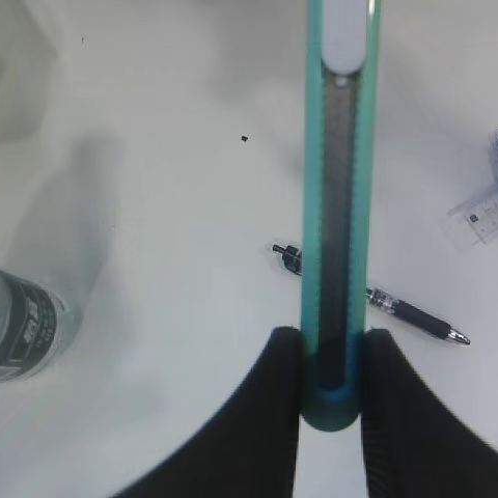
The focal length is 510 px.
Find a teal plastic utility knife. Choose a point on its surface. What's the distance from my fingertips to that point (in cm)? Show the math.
Where the fingertips would meet: at (332, 367), depth ≈ 12.0 cm
Teal plastic utility knife: at (341, 208), depth ≈ 10.6 cm
Forward = object depth - fingertip depth = 10.6 - 12.0 = -1.4 cm
Right of the fingertips ≈ 0.2 cm
Down from the fingertips ≈ -3.7 cm
Total distance = sqrt(forward^2 + right^2 + down^2) = sqrt((-1.4)^2 + 0.2^2 + (-3.7)^2) = 4.0 cm
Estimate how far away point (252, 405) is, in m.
0.09
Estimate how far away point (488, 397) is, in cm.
33.9
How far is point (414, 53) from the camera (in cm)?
40.4
